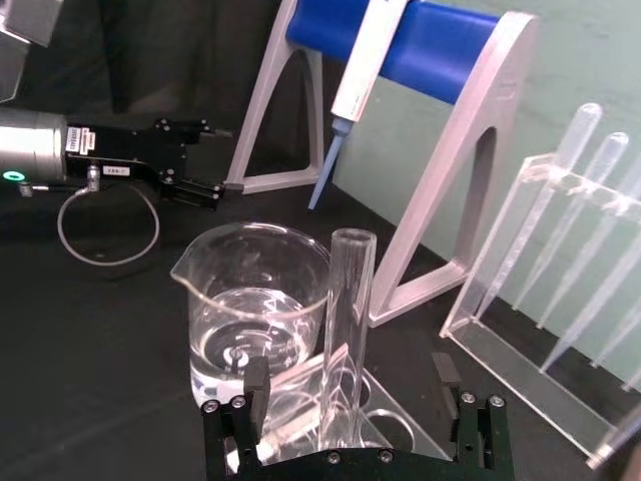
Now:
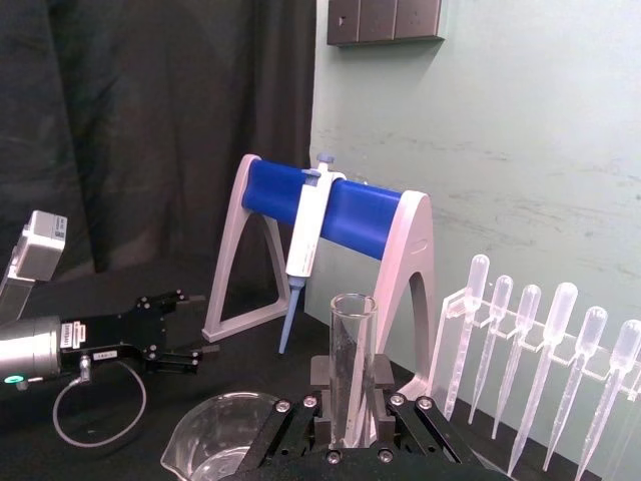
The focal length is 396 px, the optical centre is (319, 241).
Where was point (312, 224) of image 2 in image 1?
[375, 51]
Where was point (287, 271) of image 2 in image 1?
[334, 110]
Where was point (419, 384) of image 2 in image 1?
[454, 269]
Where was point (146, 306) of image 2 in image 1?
[166, 128]
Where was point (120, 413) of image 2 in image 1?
[131, 244]
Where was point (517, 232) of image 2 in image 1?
[592, 133]
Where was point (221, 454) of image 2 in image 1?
[239, 291]
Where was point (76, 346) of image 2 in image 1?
[84, 152]
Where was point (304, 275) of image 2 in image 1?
[353, 118]
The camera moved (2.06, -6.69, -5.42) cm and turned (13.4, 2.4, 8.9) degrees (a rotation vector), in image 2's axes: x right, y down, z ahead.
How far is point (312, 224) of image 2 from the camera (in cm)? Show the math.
In image 1: (375, 51)
Lens distortion: small
Corrected for the turn = (375, 51) rotated by (-13.4, -2.4, -8.9) degrees = (334, 151)
Shift in y = 151 − 224 = -73 px
Pixels from centre = 151 − 241 = -90 px
Depth = (focal length × move down − pixels from centre × move ahead) / shift = (396 × (-6.69) − (-90) × (-5.42)) / (-73) = (-2649.24 − 487.8) / (-73) = -3137.04 / (-73) = 43.0 cm
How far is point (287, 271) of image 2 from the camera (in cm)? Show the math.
In image 1: (334, 110)
Lens distortion: small
Corrected for the turn = (334, 110) rotated by (-13.4, -2.4, -8.9) degrees = (305, 207)
Shift in y = 207 − 271 = -64 px
Pixels from centre = 207 − 241 = -34 px
Depth = (focal length × move down − pixels from centre × move ahead) / shift = (396 × (-6.69) − (-34) × (-5.42)) / (-64) = (-2649.24 − 184.28) / (-64) = -2833.52 / (-64) = 44.3 cm
